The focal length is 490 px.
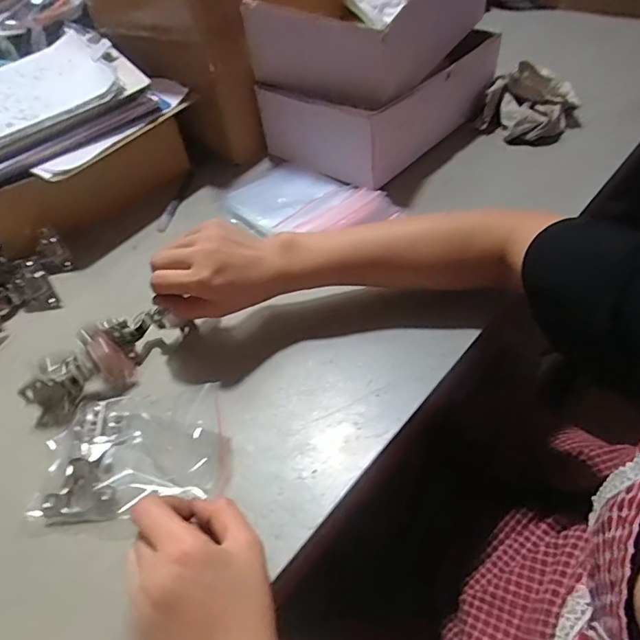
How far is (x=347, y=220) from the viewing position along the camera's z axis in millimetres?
564

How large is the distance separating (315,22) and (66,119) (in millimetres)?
304

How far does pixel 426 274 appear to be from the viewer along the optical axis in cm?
47.8

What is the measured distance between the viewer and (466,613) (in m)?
0.488

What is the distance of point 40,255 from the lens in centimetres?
59.3

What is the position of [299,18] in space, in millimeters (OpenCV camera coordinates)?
(-24, -343, 558)

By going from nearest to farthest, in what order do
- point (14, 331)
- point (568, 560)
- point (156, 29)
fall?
point (568, 560), point (14, 331), point (156, 29)

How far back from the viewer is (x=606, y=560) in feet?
0.865

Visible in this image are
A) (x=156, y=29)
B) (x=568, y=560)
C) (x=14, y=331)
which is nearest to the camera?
(x=568, y=560)

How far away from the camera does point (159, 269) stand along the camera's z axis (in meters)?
0.437

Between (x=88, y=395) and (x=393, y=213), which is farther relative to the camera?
(x=393, y=213)

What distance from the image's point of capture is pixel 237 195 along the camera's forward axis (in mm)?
654

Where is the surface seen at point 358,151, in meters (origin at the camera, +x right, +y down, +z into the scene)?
(0.051, -0.220, 0.642)

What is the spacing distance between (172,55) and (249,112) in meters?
0.120

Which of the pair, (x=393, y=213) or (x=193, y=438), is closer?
(x=193, y=438)

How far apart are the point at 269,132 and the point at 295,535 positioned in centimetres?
55.7

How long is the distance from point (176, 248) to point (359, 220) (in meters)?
0.222

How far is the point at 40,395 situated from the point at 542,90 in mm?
725

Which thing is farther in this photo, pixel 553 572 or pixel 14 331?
pixel 14 331

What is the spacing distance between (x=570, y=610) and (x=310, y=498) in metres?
0.191

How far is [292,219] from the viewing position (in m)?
0.598

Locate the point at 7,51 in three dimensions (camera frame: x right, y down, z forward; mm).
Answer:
(-485, -417, 761)

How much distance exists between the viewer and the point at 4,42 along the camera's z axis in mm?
758
